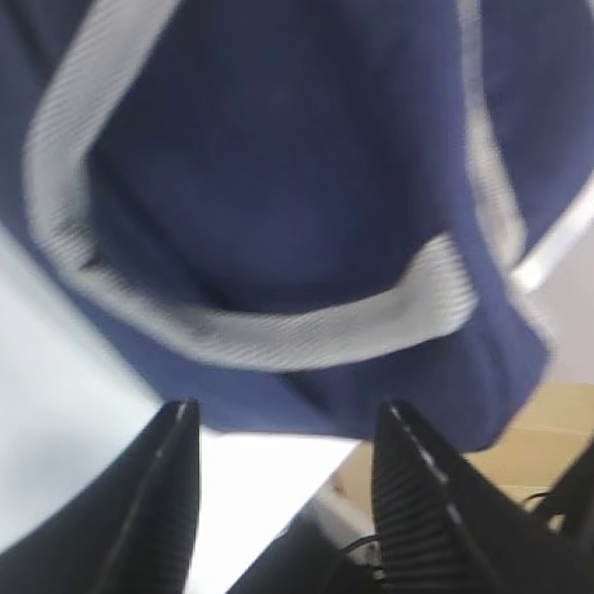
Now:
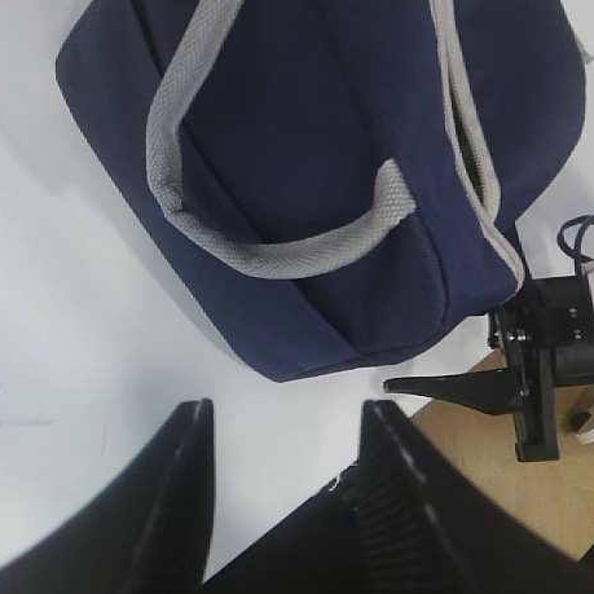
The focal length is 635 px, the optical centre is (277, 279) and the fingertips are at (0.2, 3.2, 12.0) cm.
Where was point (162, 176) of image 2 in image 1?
[62, 218]
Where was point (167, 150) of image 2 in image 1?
[67, 183]
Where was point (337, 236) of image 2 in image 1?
[339, 320]
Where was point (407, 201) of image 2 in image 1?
[464, 297]
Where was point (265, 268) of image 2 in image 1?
[231, 351]
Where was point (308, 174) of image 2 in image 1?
[291, 227]
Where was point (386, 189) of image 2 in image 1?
[434, 281]
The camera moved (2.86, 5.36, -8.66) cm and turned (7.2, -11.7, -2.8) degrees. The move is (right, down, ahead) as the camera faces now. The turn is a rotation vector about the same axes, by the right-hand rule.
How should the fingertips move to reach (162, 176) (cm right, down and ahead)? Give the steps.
In image 1: (62, 218)
Lens distortion: small
Without the rotation = (62, 218) rotated by (-7.2, 11.7, 2.8) degrees = (201, 292)
Disparity in y = 292 - 176 = 116 px
Pixels from centre = 292 - 279 = 13 px
Depth = (focal length * move down - pixels from centre * move ahead) / disparity = (635 * 5.36 - 13 * (-8.66)) / 116 = (3403.6 - (-112.58)) / 116 = 3516.18 / 116 = 30.3 cm
Right of the camera = (x - centre x) * depth / focal length = (162 - 277) * 30.3 / 635 = -5.5 cm
Down from the camera = (y - centre y) * depth / focal length = (176 - 279) * 30.3 / 635 = -4.9 cm
Offset = (right, down, depth) - fingertips = (-5.5, -4.9, 30.3) - (0.2, 3.2, 12.0) = (-5.7, -8.1, 18.3) cm
If I closed now, would that point be between the fingertips? no
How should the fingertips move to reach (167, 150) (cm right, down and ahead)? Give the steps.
In image 1: (67, 183)
Lens distortion: small
Without the rotation = (67, 183) rotated by (-7.2, 11.7, 2.8) degrees = (208, 260)
Disparity in y = 260 - 150 = 110 px
Pixels from centre = 260 - 279 = -19 px
Depth = (focal length * move down - pixels from centre * move ahead) / disparity = (635 * 5.36 - (-19) * (-8.66)) / 110 = (3403.6 - 164.54) / 110 = 3239.06 / 110 = 29.4 cm
Right of the camera = (x - centre x) * depth / focal length = (167 - 277) * 29.4 / 635 = -5.1 cm
Down from the camera = (y - centre y) * depth / focal length = (150 - 279) * 29.4 / 635 = -6.0 cm
Offset = (right, down, depth) - fingertips = (-5.1, -6.0, 29.4) - (0.2, 3.2, 12.0) = (-5.3, -9.2, 17.4) cm
If I closed now, would that point be between the fingertips? no
